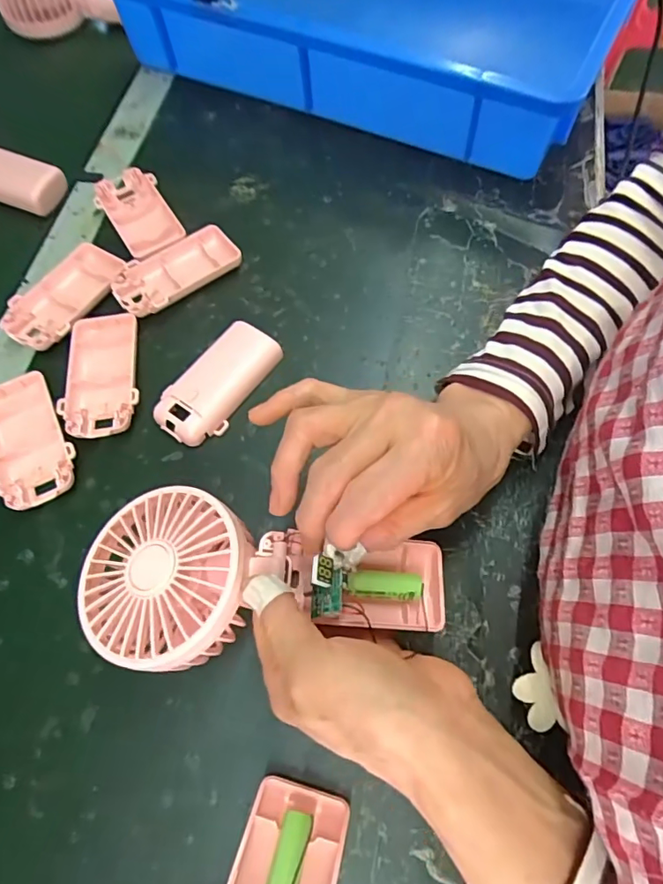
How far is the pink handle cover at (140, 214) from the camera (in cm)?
42.9
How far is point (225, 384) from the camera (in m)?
0.349
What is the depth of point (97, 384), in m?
0.358
